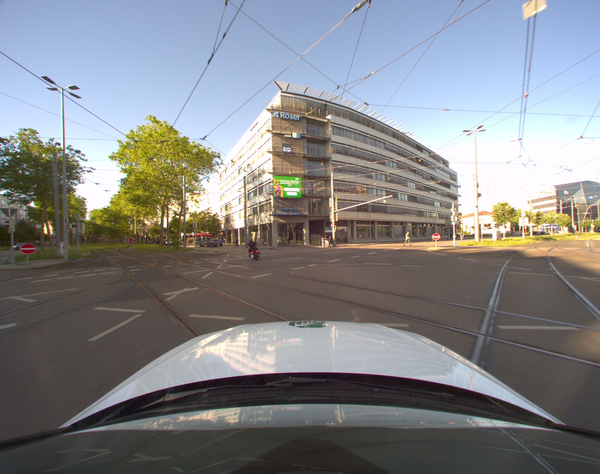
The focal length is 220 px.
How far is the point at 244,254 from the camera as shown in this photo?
64.5ft

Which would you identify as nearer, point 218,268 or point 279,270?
point 279,270

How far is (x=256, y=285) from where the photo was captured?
667 cm

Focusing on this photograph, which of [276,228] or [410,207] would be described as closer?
[276,228]

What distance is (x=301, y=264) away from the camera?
457 inches

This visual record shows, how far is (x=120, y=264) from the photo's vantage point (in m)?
14.2

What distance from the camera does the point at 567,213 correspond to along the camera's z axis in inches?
2604

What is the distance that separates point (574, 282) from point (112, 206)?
72434 mm

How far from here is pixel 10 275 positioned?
10.4 meters

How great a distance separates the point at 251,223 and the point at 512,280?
4130cm

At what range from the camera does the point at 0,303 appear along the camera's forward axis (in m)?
5.38

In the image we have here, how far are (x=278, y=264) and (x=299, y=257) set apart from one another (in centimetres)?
361

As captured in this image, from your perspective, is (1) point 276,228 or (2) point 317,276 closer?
(2) point 317,276

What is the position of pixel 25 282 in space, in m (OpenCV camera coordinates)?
(-10.12, 1.69, 8.16)

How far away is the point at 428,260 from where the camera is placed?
12076 mm

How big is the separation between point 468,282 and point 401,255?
8.70m

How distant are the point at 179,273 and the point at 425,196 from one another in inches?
2438

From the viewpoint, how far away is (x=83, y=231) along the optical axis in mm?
23636

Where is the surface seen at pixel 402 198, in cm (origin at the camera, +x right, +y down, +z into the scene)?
(2093, -775, 4775)

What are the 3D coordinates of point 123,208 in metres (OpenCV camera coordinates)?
(-41.13, -6.16, 51.23)

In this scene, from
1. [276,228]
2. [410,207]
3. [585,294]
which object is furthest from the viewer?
[410,207]

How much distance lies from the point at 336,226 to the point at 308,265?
80.1ft

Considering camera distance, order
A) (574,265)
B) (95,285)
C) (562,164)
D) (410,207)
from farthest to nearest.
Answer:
1. (410,207)
2. (562,164)
3. (574,265)
4. (95,285)
